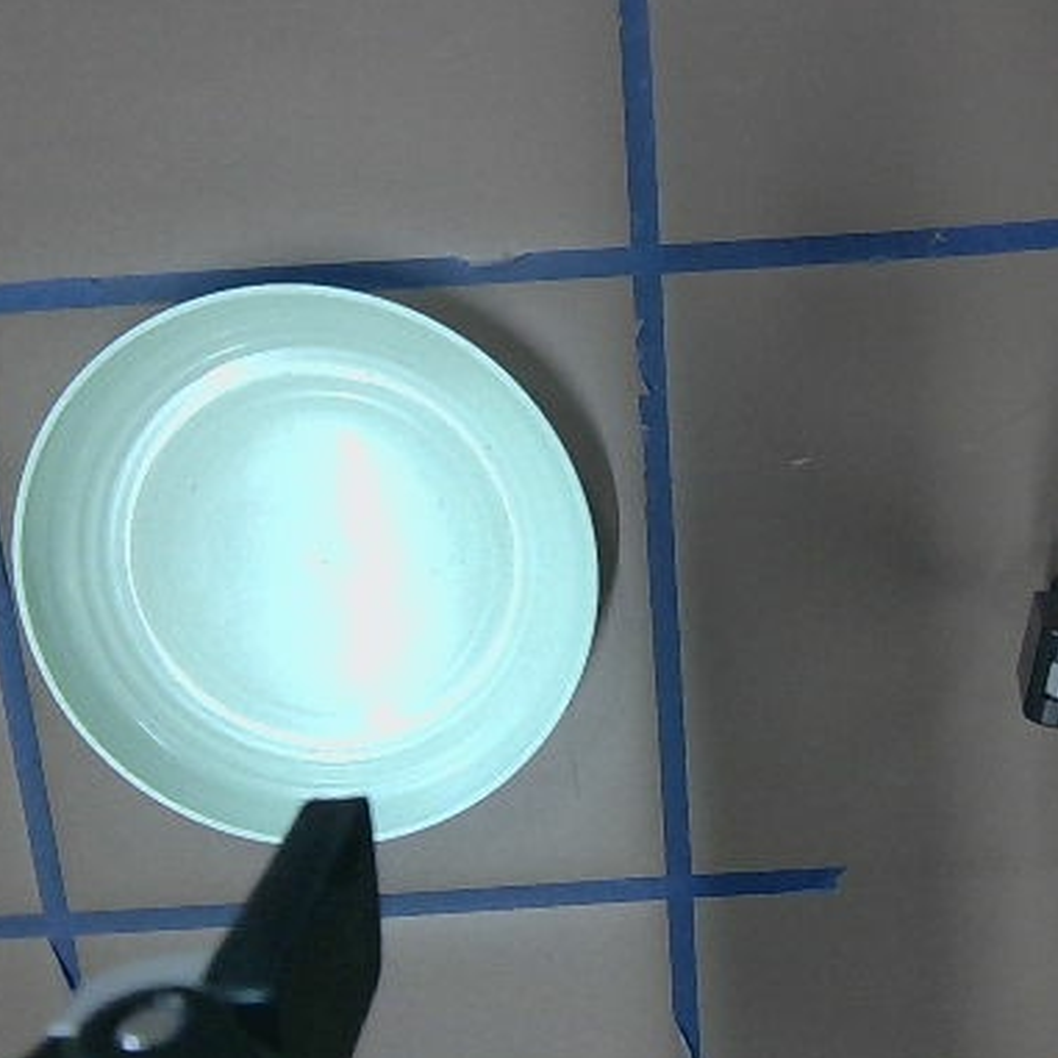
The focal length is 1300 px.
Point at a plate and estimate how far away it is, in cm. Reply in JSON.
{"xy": [304, 548], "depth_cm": 45.7}
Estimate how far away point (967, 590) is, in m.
0.473
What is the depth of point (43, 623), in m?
0.447
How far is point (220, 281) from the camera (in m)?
0.440
